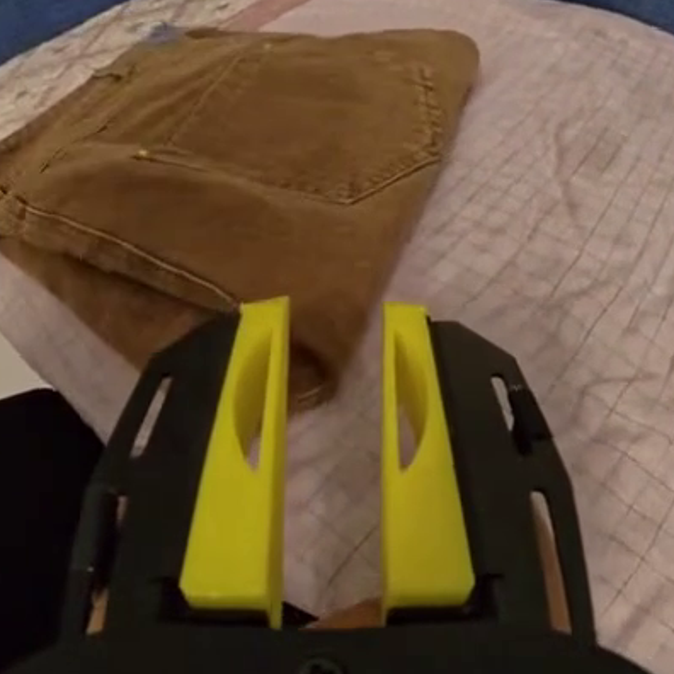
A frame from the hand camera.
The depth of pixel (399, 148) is fifty-one centimetres.
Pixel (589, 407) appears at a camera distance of thirty-seven centimetres.
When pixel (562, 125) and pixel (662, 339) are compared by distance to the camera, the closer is pixel (662, 339).
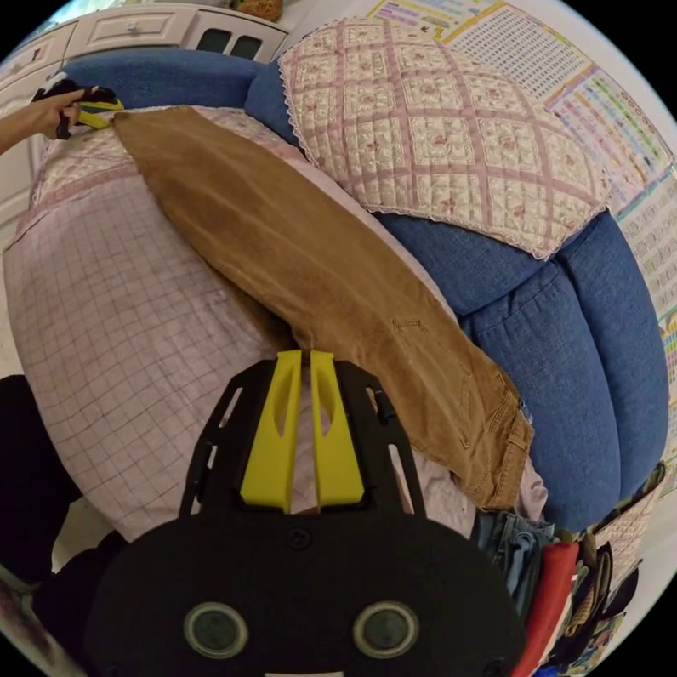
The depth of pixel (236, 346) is forty-eight centimetres.
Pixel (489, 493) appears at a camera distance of sixty centimetres.
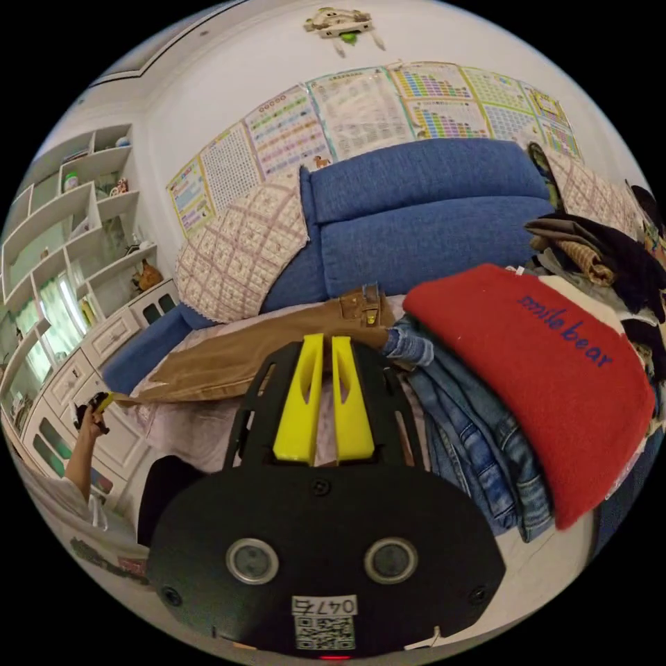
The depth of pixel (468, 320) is thirty-five centimetres.
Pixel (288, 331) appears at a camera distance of one hundred twenty-one centimetres.
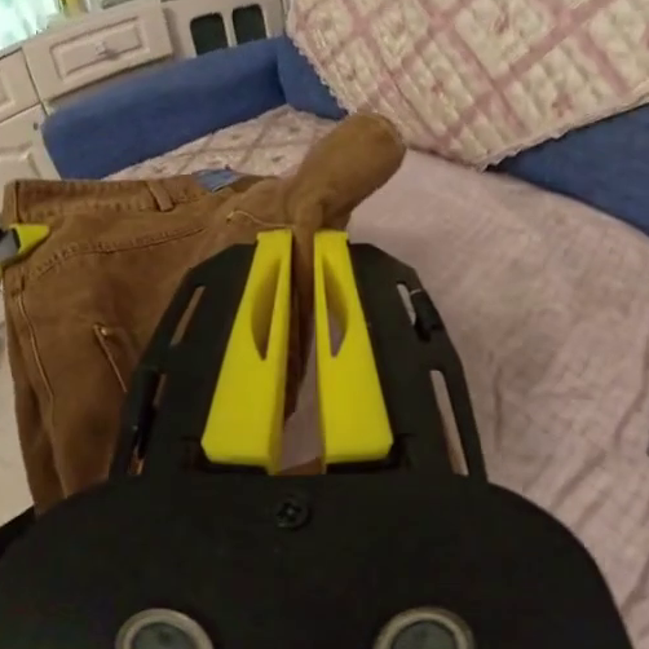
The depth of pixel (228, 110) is one hundred forty-four centimetres.
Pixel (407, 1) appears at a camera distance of seventy-six centimetres.
